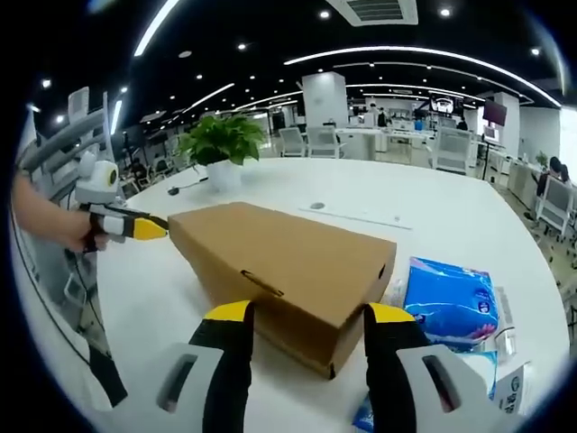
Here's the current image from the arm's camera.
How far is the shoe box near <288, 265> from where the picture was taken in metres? 0.136 meters
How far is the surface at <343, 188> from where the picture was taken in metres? 0.616 meters
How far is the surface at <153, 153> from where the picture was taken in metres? 4.463 meters
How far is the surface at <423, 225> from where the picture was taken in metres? 0.381 meters
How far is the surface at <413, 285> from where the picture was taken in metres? 0.179 meters
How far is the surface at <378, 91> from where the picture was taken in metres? 4.938 meters
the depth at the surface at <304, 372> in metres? 0.164 meters
